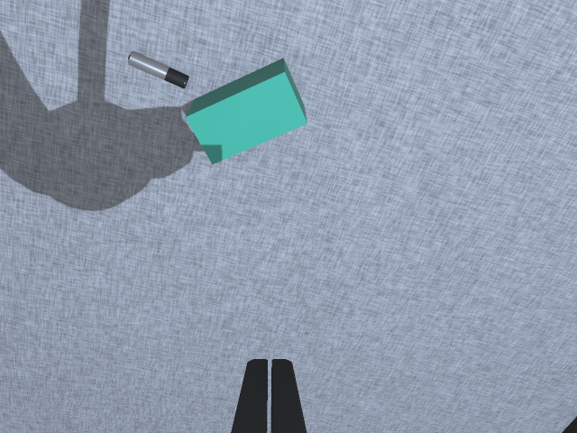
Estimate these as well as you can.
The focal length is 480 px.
From the lens, the spot at 250,339 is about 0.51 metres away.
Along the camera's viewing axis, the battery at 158,69 is 0.36 metres out.
In camera coordinates, the block at 247,112 has a depth of 0.34 metres.
The spot at 24,432 has a depth from the camera of 0.58 metres.
The depth at the spot at 74,144 is 0.40 metres.
Measured from the camera, the spot at 525,131 is 0.40 metres away.
The distance between the lens and the spot at 545,210 is 0.44 metres.
The depth at the spot at 182,216 is 0.43 metres.
